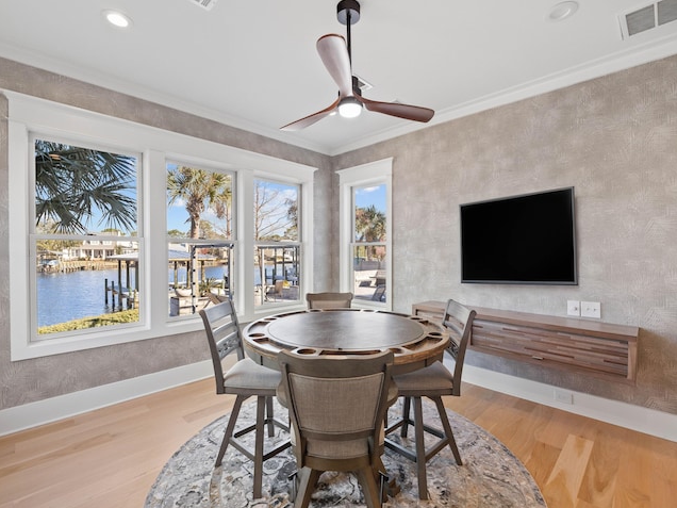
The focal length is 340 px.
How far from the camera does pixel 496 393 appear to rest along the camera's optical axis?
3.24 meters

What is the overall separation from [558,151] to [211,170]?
3505 mm

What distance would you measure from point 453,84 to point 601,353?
251 cm

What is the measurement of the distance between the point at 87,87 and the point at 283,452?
3.34 meters

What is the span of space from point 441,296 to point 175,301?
289 centimetres

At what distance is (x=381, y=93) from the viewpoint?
3.23 metres

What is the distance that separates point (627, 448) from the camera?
91.3 inches

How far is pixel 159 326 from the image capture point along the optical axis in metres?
3.30

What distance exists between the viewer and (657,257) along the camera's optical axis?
2.51m

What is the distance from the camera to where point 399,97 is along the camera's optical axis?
3.34 metres

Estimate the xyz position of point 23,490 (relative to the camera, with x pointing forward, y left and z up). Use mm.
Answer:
(1925, 1811, -1360)

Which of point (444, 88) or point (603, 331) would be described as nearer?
point (603, 331)

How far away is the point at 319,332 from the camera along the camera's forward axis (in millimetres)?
2040

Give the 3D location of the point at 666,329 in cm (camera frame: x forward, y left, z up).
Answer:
(247, -242, -56)

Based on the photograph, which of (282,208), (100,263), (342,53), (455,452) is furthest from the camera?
(282,208)

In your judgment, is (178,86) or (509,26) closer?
(509,26)

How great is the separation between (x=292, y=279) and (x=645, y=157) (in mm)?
3819

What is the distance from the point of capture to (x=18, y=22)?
2.25m

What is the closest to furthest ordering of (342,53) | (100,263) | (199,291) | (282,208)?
(342,53), (100,263), (199,291), (282,208)

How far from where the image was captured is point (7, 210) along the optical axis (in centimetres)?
253

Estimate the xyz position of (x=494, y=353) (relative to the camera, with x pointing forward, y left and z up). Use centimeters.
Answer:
(291, -135, -86)

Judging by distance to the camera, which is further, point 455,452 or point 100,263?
point 100,263

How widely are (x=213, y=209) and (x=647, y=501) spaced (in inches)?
164
